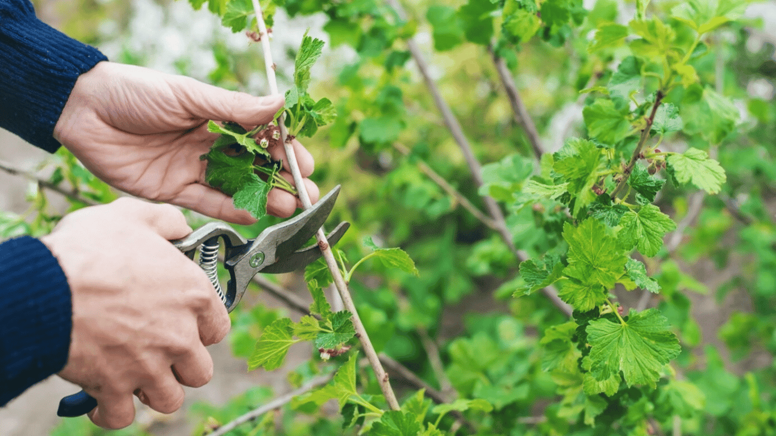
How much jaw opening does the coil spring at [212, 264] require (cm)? 1.0 centimeters
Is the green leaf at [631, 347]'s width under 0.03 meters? No
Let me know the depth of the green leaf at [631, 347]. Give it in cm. 32.4 centimeters
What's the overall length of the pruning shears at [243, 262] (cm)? 21.2 centimeters
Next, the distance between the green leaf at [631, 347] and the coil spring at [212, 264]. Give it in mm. 236 millimeters
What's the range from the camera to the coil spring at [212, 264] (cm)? 38.0 centimeters
